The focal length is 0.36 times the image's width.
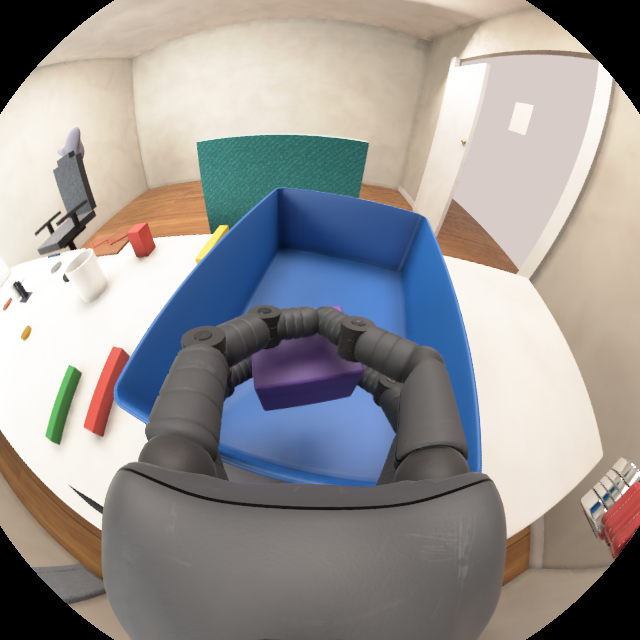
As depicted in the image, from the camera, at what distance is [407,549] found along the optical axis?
0.018 m

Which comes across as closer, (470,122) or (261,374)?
(261,374)

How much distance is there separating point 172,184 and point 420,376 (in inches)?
176.56

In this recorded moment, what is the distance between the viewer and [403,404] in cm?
6.3

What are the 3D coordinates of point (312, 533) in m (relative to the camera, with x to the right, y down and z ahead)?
(-0.001, 0.028, 0.021)

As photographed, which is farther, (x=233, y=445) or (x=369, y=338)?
(x=233, y=445)

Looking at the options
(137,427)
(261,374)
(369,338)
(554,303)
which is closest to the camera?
(369,338)

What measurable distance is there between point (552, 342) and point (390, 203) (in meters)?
2.778

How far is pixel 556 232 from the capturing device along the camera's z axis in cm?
68.0

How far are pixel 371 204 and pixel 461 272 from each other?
29.2 centimetres

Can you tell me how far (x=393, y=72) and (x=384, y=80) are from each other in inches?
7.74

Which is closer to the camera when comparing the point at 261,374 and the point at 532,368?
the point at 261,374

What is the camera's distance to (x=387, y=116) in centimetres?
220.3

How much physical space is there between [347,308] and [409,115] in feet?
11.781

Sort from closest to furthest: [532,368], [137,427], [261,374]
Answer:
[261,374]
[137,427]
[532,368]

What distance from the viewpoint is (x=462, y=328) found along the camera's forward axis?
176mm

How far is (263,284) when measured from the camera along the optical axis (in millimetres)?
361

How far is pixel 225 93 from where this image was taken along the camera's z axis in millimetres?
1868

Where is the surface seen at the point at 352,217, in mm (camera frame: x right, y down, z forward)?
(55, -174, 360)

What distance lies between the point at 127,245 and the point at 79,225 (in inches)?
65.53

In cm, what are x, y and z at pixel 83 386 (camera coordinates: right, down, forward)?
(-36.8, 10.4, 20.9)

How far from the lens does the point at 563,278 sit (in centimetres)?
69.5

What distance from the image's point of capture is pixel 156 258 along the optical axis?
1.324 feet
